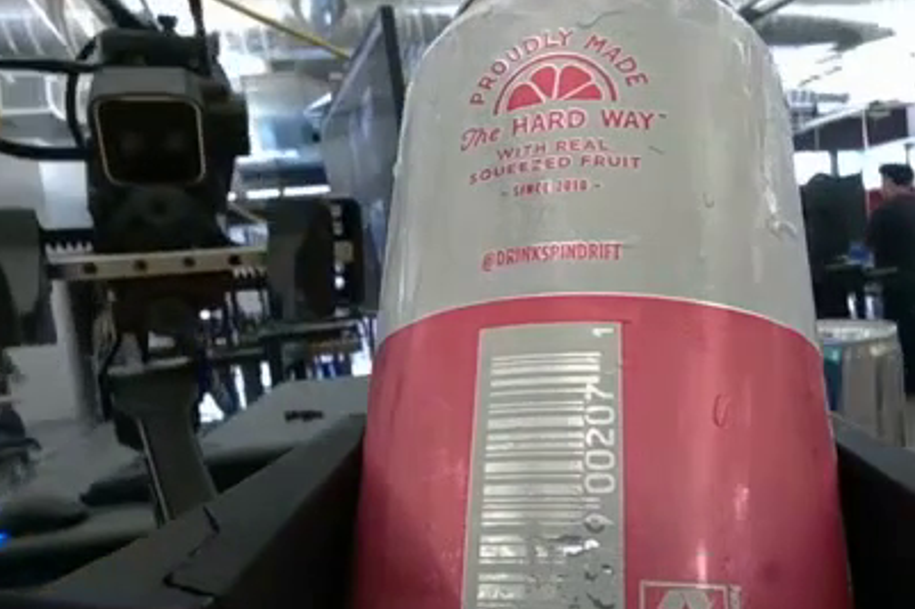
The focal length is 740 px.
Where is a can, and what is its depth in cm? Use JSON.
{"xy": [601, 359], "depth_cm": 8.1}
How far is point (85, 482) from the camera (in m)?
1.056
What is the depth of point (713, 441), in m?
0.079
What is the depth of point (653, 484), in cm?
7.6
